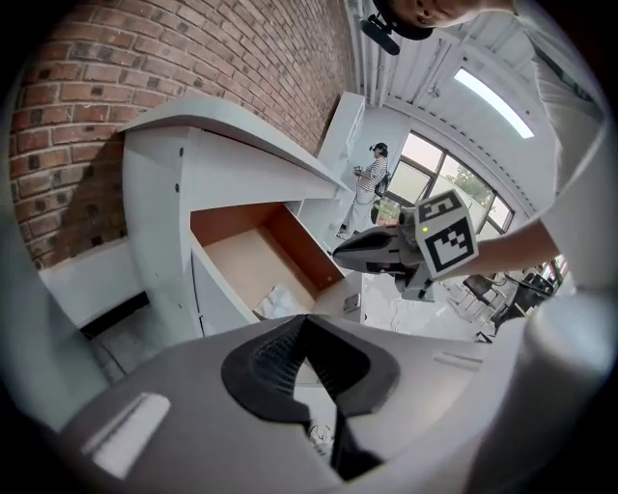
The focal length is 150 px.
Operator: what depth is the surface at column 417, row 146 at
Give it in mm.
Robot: It's 2209mm away.
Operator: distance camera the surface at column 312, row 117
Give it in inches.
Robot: Its depth is about 43.9in.
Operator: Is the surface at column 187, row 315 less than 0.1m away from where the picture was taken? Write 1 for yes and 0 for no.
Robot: 0
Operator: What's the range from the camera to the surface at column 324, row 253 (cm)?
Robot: 39.4cm.
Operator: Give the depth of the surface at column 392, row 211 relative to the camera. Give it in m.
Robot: 2.870m.
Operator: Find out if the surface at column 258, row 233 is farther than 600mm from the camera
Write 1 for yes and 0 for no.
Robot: 0
